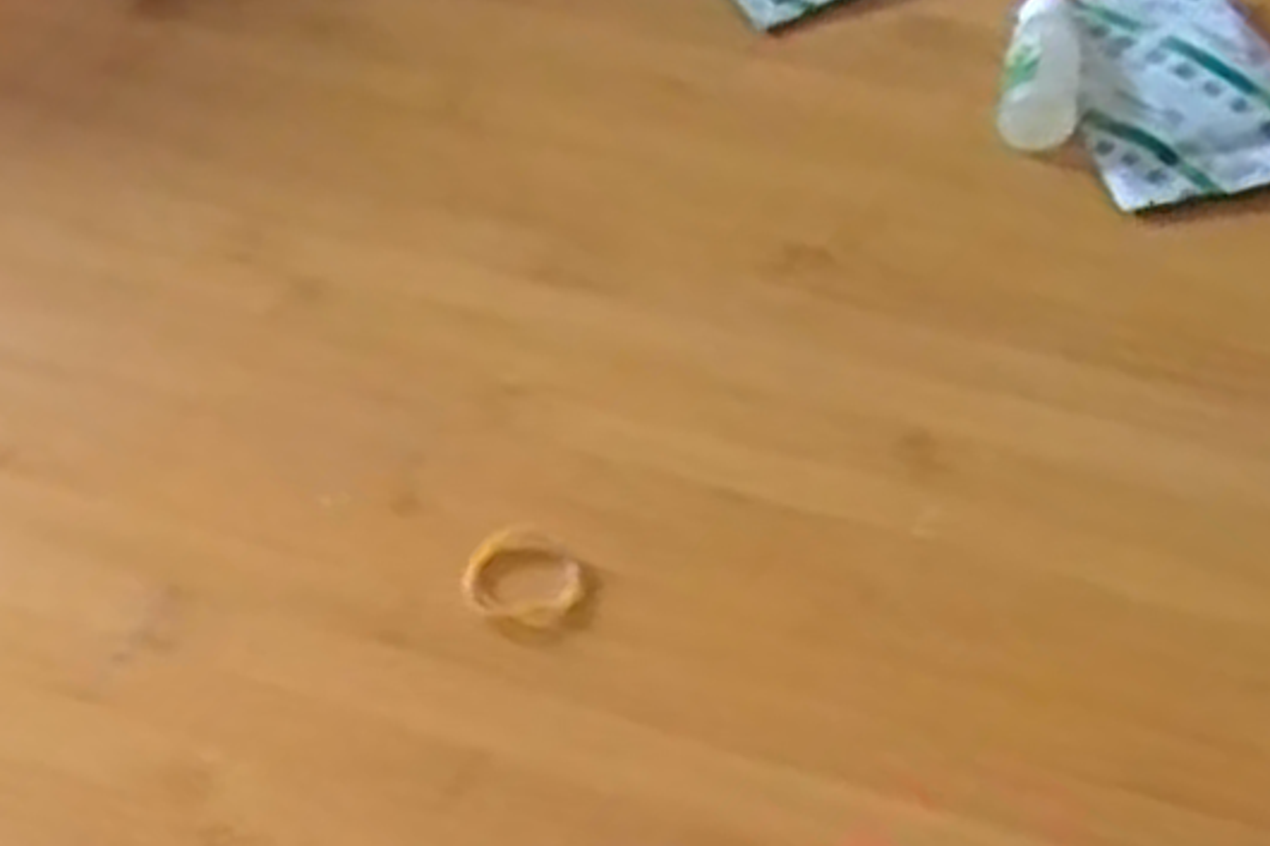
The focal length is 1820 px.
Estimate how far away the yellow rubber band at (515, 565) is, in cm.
45.3
